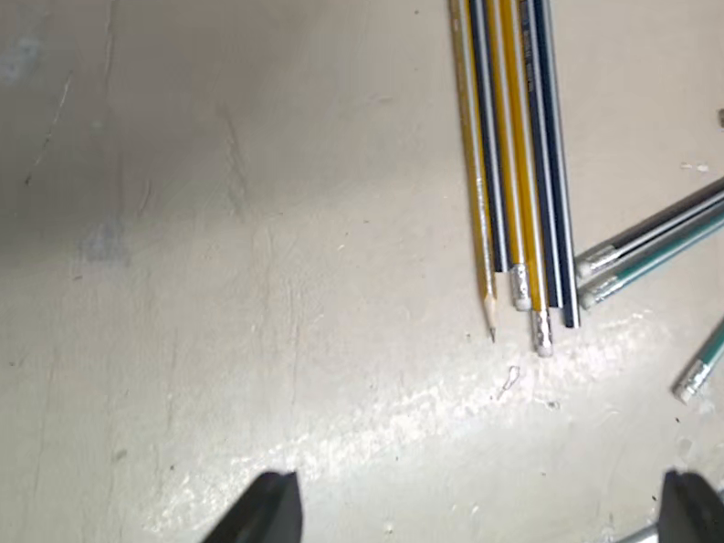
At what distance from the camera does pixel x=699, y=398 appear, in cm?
27.4 cm.
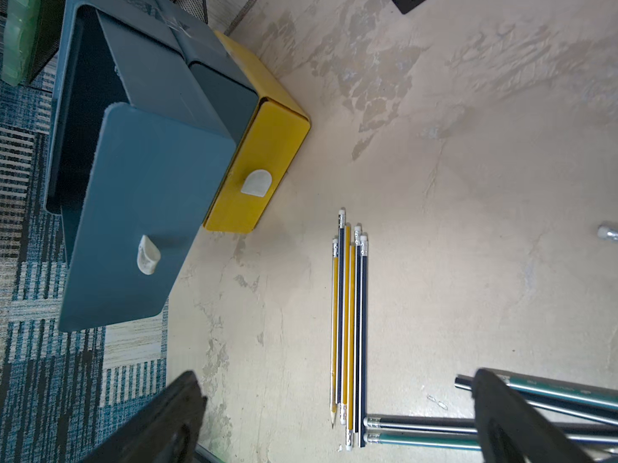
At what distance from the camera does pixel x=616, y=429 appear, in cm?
14.8 cm.
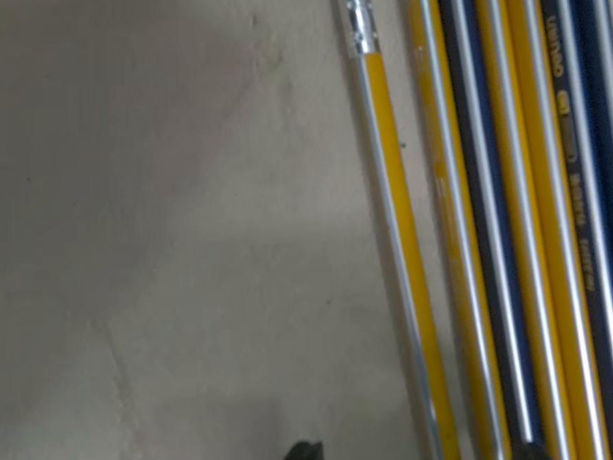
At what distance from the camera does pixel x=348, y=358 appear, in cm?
10.8 cm.
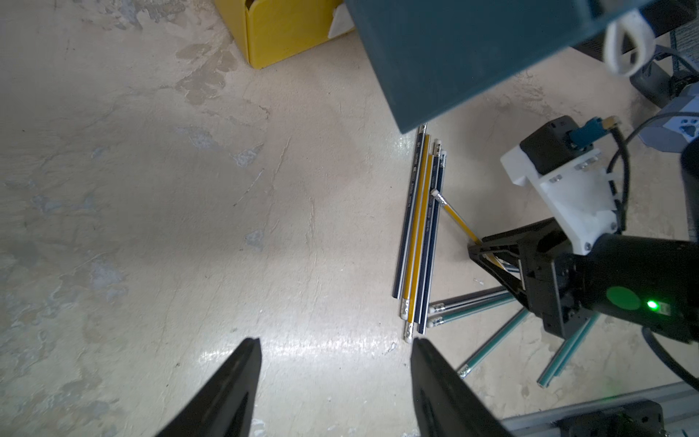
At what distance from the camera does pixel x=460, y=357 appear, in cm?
26.5 cm.
